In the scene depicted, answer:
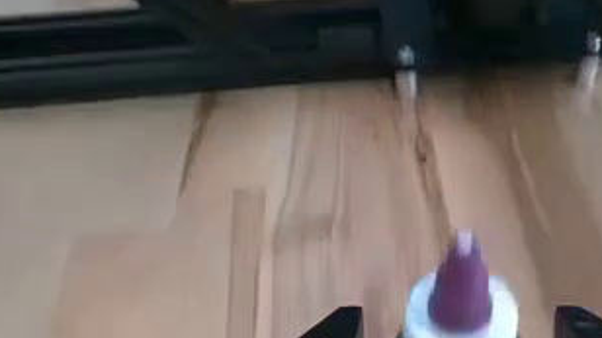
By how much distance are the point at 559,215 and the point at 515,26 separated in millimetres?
126

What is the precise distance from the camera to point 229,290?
0.274m

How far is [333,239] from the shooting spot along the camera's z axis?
0.288 metres

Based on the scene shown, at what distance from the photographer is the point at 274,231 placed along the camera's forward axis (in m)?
0.296

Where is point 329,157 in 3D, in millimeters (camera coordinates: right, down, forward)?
(16, -5, 330)

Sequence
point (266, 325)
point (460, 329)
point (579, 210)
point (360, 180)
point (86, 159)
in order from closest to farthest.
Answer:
point (460, 329) → point (266, 325) → point (579, 210) → point (360, 180) → point (86, 159)

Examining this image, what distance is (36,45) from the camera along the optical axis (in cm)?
41.8

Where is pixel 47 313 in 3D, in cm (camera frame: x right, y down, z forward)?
(-10.4, 6.1, 27.8)

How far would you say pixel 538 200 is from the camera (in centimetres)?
28.9

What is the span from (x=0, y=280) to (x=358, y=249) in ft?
0.514

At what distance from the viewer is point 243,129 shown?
35.5 centimetres

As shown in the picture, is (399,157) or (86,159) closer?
(399,157)

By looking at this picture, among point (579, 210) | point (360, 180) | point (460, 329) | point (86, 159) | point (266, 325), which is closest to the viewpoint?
point (460, 329)

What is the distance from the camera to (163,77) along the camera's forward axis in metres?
0.381

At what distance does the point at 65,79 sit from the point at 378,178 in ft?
0.623

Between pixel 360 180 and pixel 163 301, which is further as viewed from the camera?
pixel 360 180

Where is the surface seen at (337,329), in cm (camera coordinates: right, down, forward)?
(0.6, 2.4, 9.3)

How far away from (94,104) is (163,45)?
0.171 feet

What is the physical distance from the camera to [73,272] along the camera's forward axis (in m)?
0.294

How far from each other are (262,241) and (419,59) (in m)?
0.138

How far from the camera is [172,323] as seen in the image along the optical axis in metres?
0.265

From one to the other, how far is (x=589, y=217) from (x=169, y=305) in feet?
0.627

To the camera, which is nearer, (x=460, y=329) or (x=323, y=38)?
(x=460, y=329)
